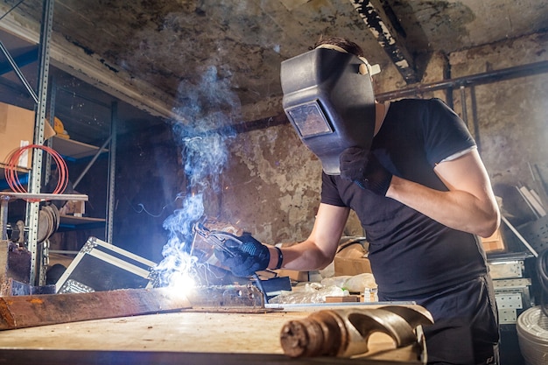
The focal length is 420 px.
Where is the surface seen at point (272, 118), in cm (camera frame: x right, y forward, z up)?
(-2, 511, 78)

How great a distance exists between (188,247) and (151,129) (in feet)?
6.15

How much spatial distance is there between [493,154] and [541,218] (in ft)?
2.57

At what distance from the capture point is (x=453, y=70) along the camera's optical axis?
4230 millimetres

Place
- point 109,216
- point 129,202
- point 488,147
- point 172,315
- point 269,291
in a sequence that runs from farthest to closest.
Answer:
point 129,202 → point 109,216 → point 488,147 → point 269,291 → point 172,315

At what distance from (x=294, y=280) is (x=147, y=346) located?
3269 millimetres

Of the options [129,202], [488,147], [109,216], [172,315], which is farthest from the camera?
[129,202]

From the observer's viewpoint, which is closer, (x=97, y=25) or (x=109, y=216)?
(x=97, y=25)

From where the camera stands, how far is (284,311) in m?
1.43

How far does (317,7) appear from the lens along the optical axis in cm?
343

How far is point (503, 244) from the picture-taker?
128 inches

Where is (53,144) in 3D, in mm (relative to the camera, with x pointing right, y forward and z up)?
(-2333, 4422, 399)

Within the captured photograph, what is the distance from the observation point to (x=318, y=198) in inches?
185

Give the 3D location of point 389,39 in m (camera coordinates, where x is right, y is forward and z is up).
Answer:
(0.98, 3.54, 1.21)

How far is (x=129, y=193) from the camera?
6.00 meters

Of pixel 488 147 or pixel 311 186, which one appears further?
pixel 311 186

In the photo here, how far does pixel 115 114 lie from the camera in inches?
198

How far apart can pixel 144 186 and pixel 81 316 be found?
4.83 m

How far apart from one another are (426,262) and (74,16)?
345 cm

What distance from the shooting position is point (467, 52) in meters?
4.18

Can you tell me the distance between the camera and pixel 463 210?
1.27 meters

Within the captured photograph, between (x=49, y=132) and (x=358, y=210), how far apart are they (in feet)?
9.79

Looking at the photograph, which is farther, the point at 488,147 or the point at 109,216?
the point at 109,216
